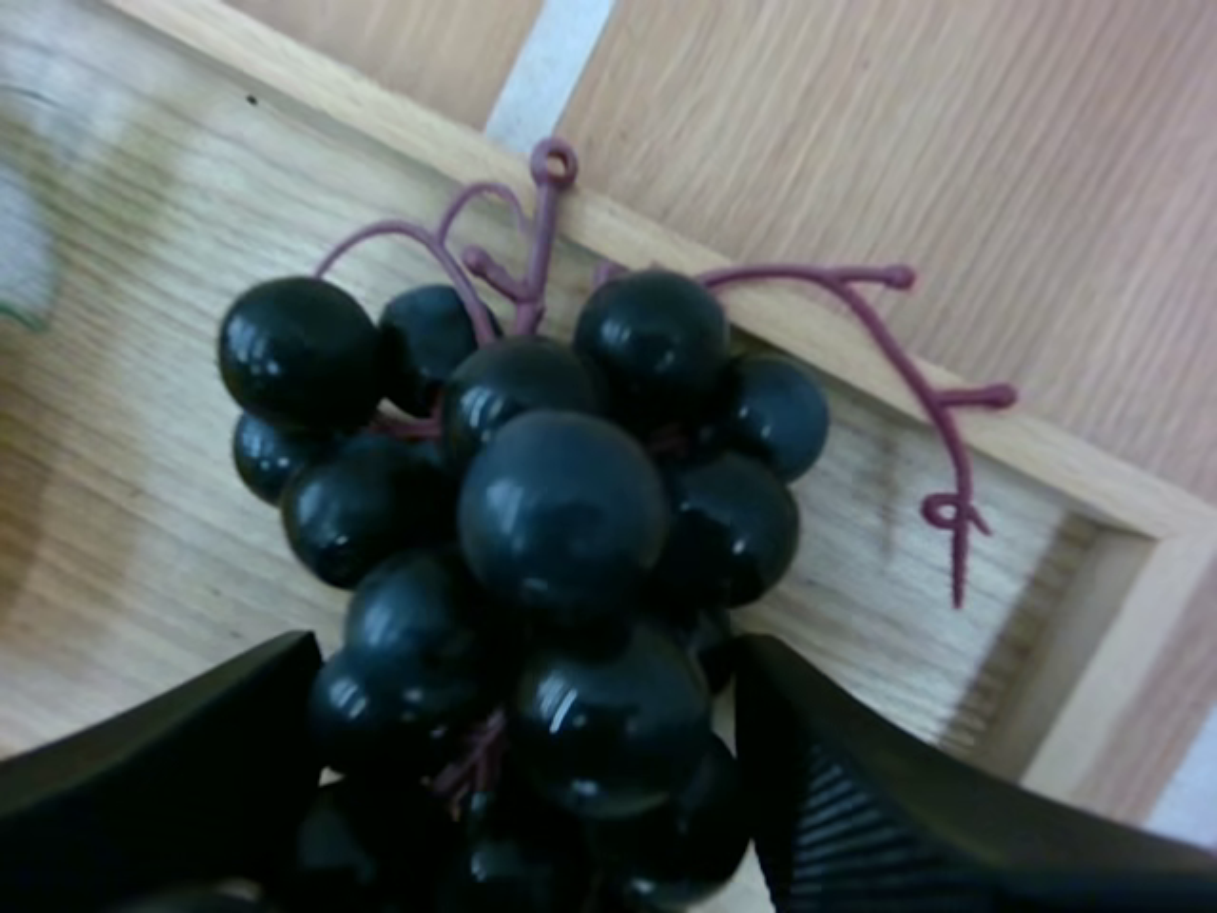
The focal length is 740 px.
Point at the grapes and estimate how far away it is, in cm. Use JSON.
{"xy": [561, 516], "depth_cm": 6.8}
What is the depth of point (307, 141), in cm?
13.0
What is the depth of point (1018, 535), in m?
0.122
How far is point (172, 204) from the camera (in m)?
0.134
